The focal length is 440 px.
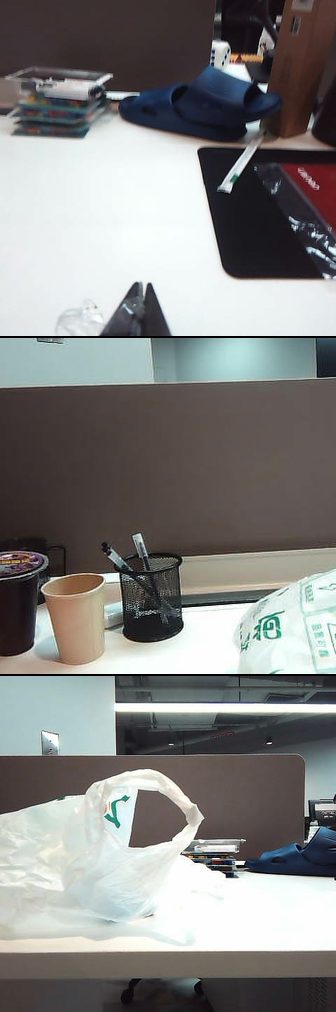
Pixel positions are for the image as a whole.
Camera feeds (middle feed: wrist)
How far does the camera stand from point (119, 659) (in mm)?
546

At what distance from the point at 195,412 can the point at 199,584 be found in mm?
293

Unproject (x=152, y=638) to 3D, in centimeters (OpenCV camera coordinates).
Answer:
(-2.1, 17.5, 58.3)

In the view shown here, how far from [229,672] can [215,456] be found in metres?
0.382

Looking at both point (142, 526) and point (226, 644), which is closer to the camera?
point (226, 644)

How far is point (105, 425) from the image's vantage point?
2.482 ft

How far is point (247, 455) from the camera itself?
751mm

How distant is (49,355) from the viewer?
214.1 centimetres

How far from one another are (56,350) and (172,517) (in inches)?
64.77

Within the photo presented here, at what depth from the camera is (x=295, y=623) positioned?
285 millimetres

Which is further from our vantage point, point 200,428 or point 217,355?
point 217,355

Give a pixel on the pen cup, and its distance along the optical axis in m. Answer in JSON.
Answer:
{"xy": [152, 598], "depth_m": 0.585}

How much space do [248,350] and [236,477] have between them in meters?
4.992

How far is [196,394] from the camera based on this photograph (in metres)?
0.737

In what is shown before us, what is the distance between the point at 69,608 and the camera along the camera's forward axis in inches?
20.58

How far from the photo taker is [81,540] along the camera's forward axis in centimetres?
79.9

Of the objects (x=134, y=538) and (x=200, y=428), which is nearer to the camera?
(x=134, y=538)

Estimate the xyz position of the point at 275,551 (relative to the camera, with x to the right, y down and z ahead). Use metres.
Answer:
(0.194, 0.082, 0.782)
